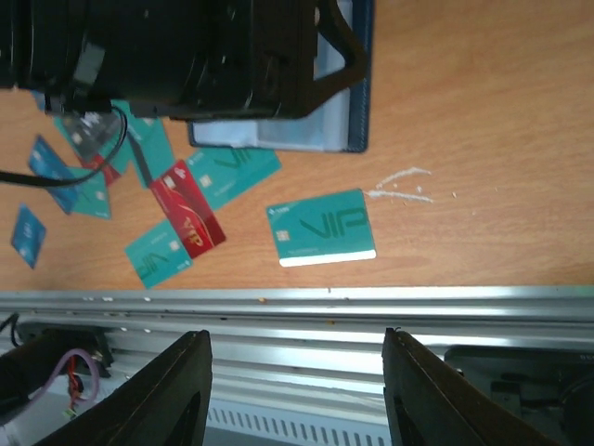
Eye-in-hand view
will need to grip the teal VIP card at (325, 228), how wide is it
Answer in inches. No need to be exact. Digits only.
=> 2
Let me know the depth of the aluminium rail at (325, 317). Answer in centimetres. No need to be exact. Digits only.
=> 32
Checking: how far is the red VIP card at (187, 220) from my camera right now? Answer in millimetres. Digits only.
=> 351
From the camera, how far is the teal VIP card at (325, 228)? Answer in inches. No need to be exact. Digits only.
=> 11
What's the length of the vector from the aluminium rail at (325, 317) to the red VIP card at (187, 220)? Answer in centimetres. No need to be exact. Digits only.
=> 16
